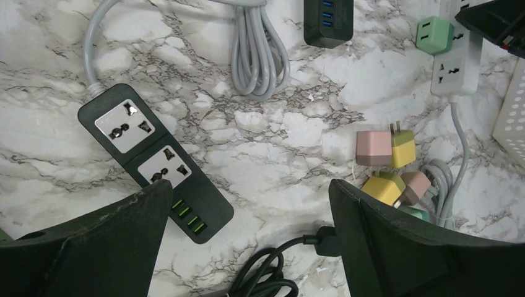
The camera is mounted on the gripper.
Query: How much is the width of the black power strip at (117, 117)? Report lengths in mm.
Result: Approximately 48 millimetres.
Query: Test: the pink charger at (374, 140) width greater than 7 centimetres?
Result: No
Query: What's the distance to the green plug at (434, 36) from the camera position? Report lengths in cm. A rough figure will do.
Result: Maybe 38 centimetres.
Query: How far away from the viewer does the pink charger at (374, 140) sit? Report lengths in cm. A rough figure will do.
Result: Close to 34 centimetres.
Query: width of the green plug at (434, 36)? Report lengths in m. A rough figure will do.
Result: About 0.05 metres.
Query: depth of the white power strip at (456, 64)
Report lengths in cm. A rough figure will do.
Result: The white power strip at (456, 64) sits about 38 centimetres away.
